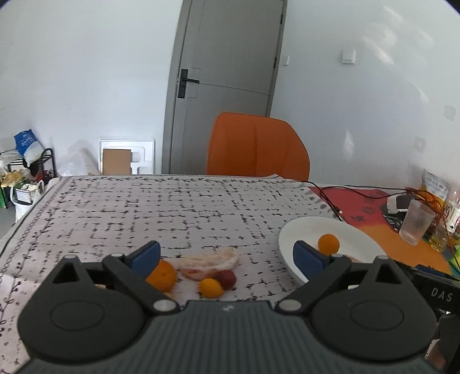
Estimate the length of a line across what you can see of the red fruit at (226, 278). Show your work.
Physical size ≈ 2.5 cm
Edge pixels: (219, 270), (233, 286)
Apparent size = √((233 - 219)² + (286 - 270)²) = 21 px
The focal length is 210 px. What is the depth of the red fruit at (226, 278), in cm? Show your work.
Depth = focal length × physical size / apparent size = 210 × 2.5 / 21 = 25.0 cm
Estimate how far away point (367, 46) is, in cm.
71.5
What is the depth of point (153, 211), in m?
0.369
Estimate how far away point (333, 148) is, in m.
1.068
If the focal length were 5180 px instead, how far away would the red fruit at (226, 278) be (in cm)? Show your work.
Depth = focal length × physical size / apparent size = 5180 × 2.5 / 21 = 616.7 cm
